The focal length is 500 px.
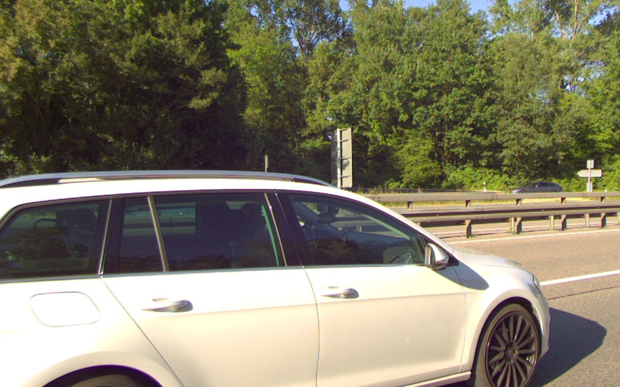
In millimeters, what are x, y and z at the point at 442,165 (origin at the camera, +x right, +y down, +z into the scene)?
(13947, -2865, 52611)

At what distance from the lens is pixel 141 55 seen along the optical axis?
2197 cm

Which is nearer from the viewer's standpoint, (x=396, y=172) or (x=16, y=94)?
(x=16, y=94)

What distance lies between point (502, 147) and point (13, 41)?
42128 mm

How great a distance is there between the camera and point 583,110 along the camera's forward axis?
47765 millimetres

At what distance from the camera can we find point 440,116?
2065 inches

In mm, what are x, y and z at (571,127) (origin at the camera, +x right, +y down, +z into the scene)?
(25169, -6168, 48101)

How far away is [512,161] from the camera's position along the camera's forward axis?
2010 inches

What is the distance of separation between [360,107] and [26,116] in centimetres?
3847

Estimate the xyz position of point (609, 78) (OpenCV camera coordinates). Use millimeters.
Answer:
(31944, -11820, 53056)

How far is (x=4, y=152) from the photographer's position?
21168 millimetres

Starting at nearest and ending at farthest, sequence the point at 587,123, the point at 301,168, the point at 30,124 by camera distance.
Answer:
the point at 30,124 → the point at 301,168 → the point at 587,123

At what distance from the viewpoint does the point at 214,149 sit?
85.6 ft

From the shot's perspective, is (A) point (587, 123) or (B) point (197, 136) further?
(A) point (587, 123)

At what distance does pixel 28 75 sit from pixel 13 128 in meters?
2.95

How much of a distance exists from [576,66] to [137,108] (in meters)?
57.8

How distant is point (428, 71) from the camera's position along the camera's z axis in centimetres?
4750

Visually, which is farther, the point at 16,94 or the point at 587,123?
the point at 587,123

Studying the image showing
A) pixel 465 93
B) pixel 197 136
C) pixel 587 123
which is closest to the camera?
pixel 197 136

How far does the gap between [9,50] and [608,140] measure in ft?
193

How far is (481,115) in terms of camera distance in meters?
49.8

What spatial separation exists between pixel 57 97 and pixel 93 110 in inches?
105

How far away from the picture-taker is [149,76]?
22894mm
